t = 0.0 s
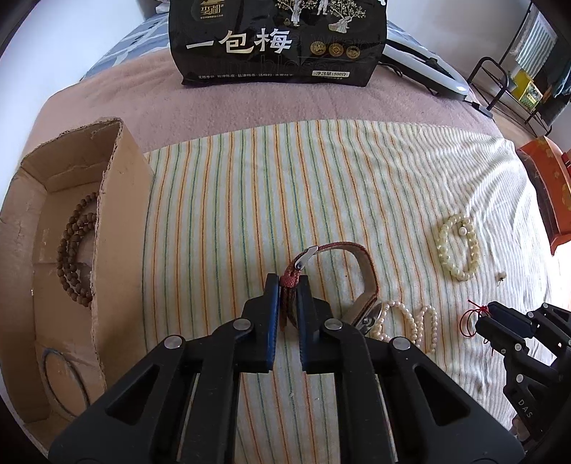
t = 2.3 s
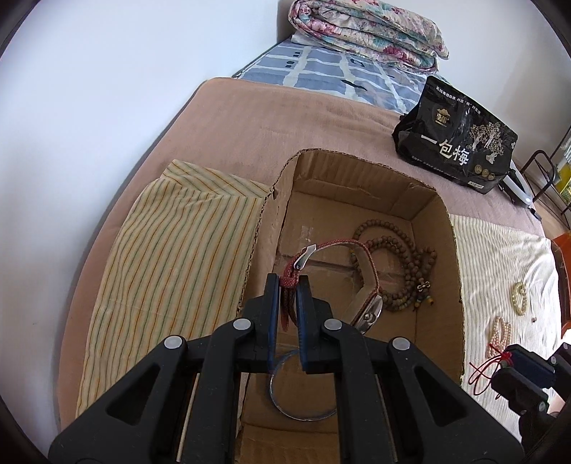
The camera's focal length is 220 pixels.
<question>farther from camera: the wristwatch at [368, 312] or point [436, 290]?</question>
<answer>Point [436, 290], it's more distant.</answer>
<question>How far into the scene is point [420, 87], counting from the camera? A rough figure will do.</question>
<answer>It's about 63 centimetres away.</answer>
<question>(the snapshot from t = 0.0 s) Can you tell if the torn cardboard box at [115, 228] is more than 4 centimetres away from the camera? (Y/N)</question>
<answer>Y</answer>
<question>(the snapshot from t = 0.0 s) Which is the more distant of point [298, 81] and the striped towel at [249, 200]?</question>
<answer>I'd go with point [298, 81].</answer>
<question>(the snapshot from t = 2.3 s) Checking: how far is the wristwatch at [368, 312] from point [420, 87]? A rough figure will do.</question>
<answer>Around 94 centimetres, point to point.</answer>
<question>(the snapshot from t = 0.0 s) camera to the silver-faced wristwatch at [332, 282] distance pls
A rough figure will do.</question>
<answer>About 14 centimetres.</answer>
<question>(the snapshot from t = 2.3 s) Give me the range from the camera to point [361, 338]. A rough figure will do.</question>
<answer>Its depth is about 7 centimetres.</answer>
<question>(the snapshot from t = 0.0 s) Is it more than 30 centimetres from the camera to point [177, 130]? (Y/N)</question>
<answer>N</answer>
